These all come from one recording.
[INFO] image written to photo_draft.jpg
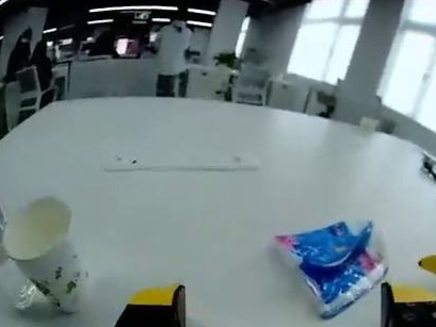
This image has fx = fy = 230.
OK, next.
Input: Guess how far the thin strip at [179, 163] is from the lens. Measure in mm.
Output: 408 millimetres
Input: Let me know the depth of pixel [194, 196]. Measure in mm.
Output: 326 millimetres
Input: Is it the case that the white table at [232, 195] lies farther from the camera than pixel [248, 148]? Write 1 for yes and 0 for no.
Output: 0
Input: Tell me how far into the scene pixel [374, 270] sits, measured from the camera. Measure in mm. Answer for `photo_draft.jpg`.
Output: 208 millimetres
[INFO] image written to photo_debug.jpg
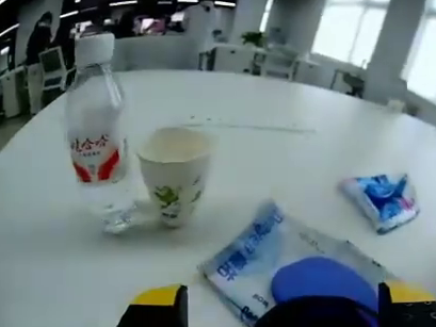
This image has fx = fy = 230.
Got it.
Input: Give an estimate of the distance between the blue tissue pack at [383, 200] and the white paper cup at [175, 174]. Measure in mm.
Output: 282 millimetres
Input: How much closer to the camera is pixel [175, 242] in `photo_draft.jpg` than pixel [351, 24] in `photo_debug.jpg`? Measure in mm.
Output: 2546 millimetres
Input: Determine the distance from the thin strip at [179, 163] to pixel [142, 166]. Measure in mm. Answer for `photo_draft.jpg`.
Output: 69 millimetres
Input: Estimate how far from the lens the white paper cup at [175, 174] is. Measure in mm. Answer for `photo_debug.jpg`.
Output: 183 millimetres
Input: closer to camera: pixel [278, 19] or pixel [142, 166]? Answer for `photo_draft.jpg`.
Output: Pixel [142, 166]
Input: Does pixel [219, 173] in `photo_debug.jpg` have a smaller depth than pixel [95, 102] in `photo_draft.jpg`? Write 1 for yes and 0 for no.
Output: 1
